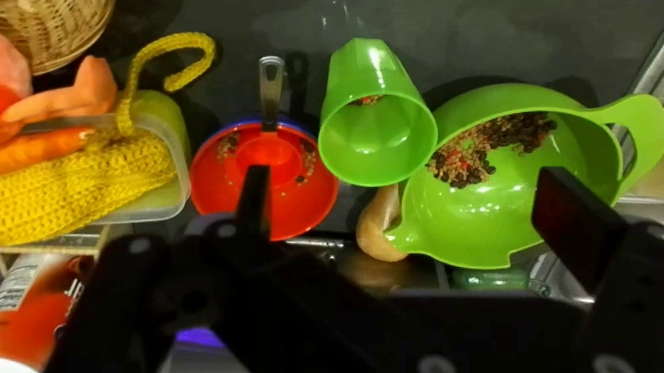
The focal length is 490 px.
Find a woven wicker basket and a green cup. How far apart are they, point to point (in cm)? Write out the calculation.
Woven wicker basket: pixel (47, 4), depth: about 38.8 cm
Green cup: pixel (377, 136), depth: about 41.8 cm
Offset across the image: about 28.4 cm
Depth offset = 41.8 - 38.8 = 3.0 cm
Straight-line distance = sqrt(offset across the image^2 + depth offset^2) = sqrt(28.4^2 + 3.0^2) = 28.6 cm
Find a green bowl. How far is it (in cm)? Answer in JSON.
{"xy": [464, 226], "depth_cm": 50.3}
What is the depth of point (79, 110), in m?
0.38
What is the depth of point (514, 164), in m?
0.50
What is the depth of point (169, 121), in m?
0.42
